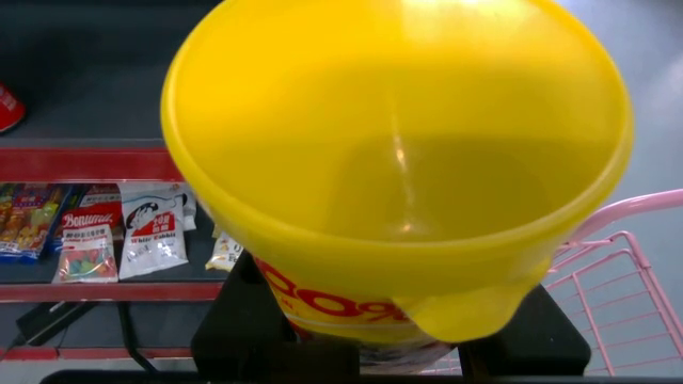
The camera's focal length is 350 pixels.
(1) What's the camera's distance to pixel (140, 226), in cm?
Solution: about 72.7 cm
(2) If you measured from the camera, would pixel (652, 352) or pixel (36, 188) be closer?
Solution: pixel (36, 188)
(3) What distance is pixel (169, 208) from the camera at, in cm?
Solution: about 74.2 cm
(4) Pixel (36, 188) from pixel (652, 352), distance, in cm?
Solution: about 179.0 cm
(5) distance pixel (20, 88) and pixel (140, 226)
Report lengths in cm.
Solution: about 36.9 cm
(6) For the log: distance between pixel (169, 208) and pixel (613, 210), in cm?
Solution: about 76.9 cm
